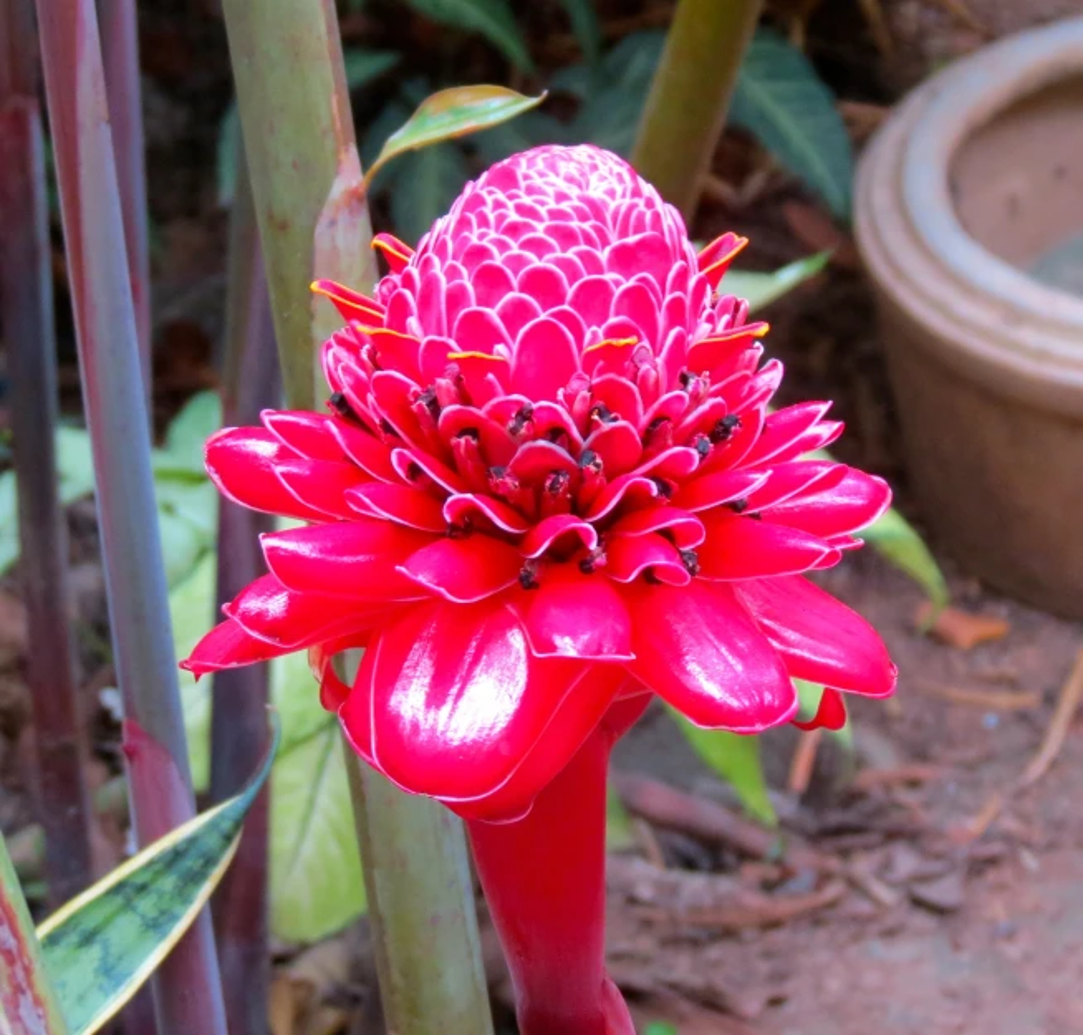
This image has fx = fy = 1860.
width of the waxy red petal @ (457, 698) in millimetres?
43 millimeters
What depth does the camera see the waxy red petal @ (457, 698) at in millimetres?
360 millimeters
